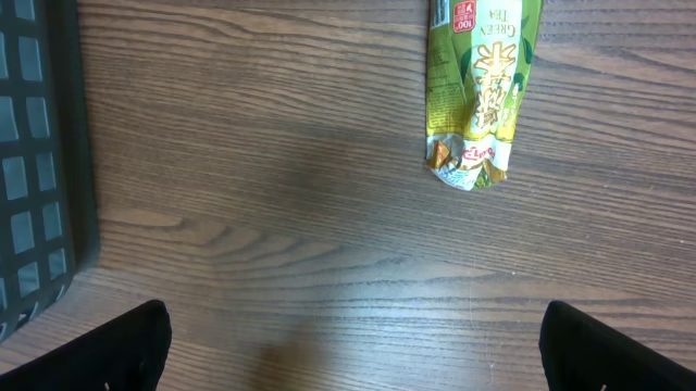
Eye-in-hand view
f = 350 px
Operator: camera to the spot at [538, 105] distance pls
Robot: about 9.3 inches
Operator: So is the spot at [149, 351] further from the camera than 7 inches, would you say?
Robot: nope
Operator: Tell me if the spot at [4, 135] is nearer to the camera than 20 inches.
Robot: yep
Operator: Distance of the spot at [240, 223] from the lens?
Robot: about 11.4 inches
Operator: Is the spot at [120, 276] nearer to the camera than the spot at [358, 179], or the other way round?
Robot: the spot at [358, 179]
